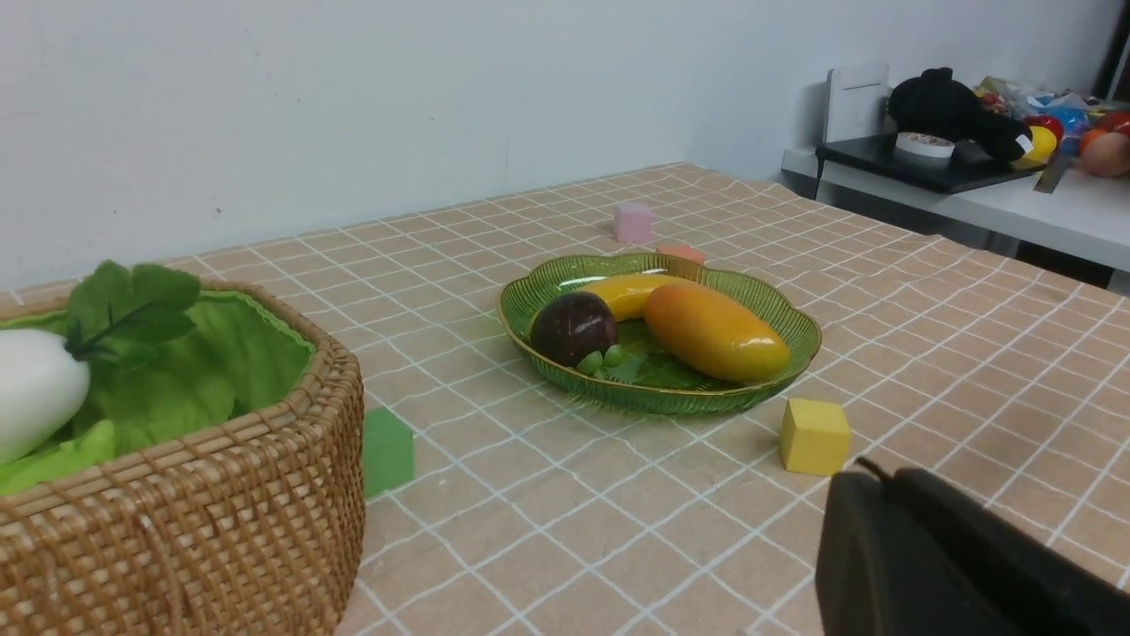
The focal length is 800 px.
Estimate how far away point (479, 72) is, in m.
0.92
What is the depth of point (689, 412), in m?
0.56
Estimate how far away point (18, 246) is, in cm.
66.2
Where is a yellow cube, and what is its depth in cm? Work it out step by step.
Location: (813, 435)
Opposite edges: (811, 474), (821, 401)
Size in the image = √((821 − 811)² + (474 − 401)²) = 74 px
Actual size ≈ 5.0 cm
Depth = focal length × actual size ÷ size in the image = 800 × 5.0 ÷ 74 = 54.1 cm
